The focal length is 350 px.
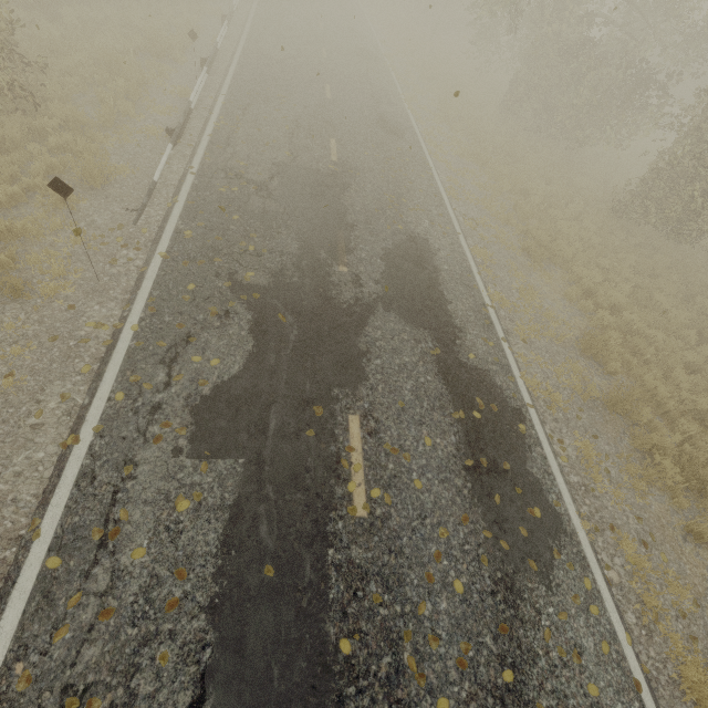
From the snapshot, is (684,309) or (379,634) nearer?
(379,634)

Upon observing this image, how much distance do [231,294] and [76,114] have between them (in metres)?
6.41

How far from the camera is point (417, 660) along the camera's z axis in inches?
158

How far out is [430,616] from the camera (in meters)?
4.30

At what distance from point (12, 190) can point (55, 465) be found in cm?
580

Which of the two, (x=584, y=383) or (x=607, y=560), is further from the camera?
(x=584, y=383)

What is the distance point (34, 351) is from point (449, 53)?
30.0 meters

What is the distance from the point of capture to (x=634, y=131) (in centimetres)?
1460

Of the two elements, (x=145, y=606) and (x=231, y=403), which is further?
(x=231, y=403)

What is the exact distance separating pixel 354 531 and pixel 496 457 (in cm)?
277

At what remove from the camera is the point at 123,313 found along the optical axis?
5.98m

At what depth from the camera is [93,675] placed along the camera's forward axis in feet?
11.1

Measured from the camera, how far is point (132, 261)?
675 centimetres

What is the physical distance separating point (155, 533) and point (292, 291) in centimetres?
453

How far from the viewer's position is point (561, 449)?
6566 mm

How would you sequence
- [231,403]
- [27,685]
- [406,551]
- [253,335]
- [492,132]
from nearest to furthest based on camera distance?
[27,685], [406,551], [231,403], [253,335], [492,132]

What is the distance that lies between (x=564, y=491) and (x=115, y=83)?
14.6 metres

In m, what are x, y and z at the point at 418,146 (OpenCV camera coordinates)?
(2.43, -7.78, 13.28)

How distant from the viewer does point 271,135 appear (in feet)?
35.2

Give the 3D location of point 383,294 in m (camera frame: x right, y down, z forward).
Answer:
(0.63, -1.27, 7.61)

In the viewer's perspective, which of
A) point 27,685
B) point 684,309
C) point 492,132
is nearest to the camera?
point 27,685

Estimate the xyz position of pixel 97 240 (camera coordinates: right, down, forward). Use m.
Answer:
(-4.99, -2.21, 6.90)

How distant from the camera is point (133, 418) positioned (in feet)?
16.1
